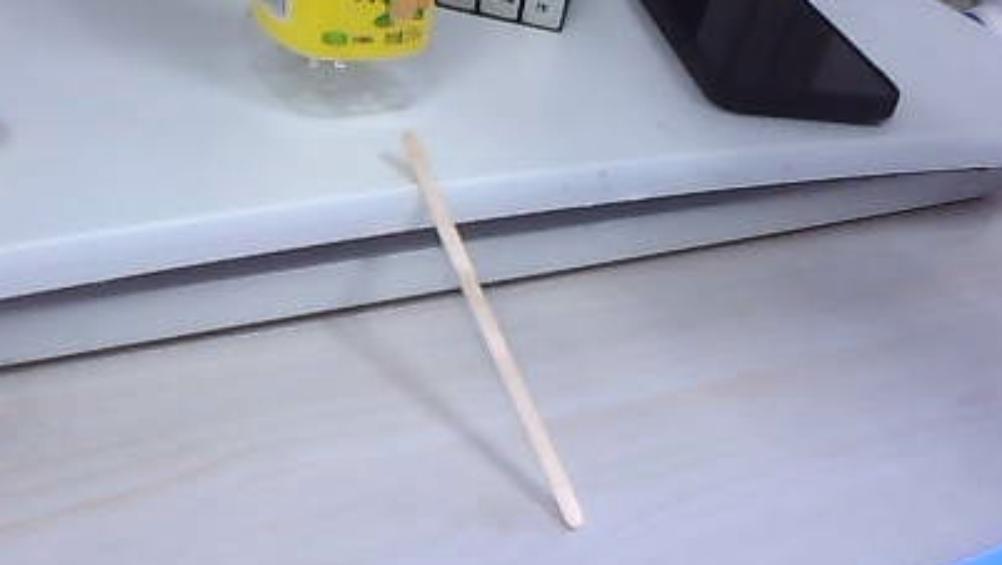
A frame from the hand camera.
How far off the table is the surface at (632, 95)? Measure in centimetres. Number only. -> 0.0
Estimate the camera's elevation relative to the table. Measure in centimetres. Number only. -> 18.5
